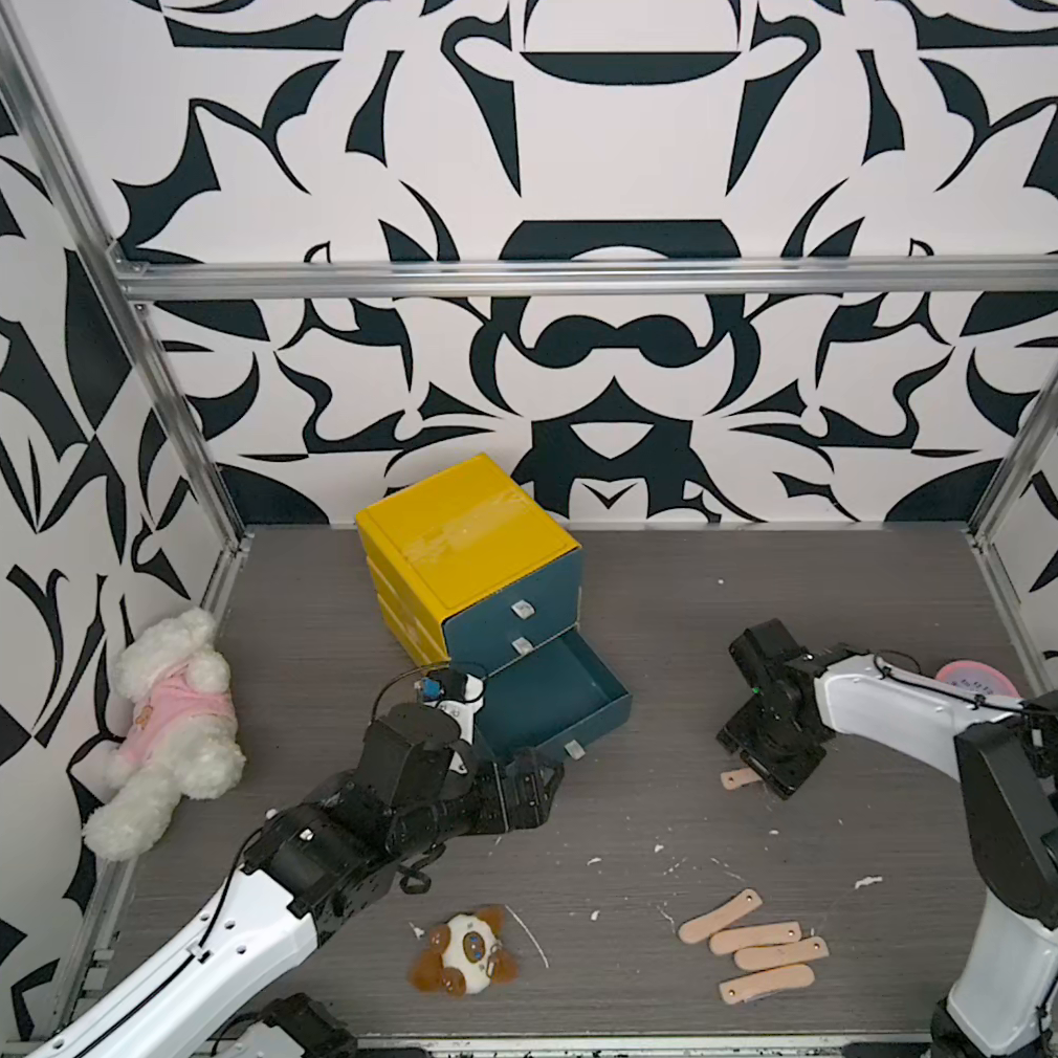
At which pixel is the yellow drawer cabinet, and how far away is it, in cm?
(434, 555), 85.7 cm
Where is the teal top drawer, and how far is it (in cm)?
(501, 613), 86.6 cm
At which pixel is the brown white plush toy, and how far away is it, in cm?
(463, 954), 80.2 cm
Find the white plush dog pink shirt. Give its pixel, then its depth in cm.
(180, 736), 89.6 cm
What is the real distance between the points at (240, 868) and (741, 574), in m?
0.863
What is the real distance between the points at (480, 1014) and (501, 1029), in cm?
2.5
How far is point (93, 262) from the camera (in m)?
0.909
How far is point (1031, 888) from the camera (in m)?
0.506
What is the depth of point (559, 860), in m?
0.901
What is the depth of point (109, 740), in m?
0.961
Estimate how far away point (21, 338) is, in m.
0.807
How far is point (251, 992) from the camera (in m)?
0.502
